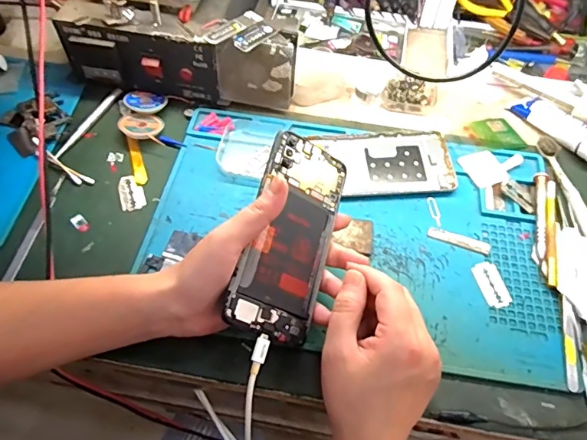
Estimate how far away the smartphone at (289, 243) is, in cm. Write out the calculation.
Edge pixels: (316, 146), (259, 333)
Physical size parallel to the image plane ≈ 15.1 cm
Apparent size = √((316 − 259)² + (333 − 146)²) = 195 px
Focal length ≈ 460 px
Depth = focal length × physical size ÷ apparent size = 460 × 15.1 ÷ 195 = 35.6 cm
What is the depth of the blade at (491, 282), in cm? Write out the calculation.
Edge pixels: (480, 262), (502, 308)
Physical size parallel to the image plane ≈ 4.5 cm
Apparent size = √((502 − 480)² + (308 − 262)²) = 51 px
Depth = focal length × physical size ÷ apparent size = 460 × 4.5 ÷ 51 = 40.6 cm
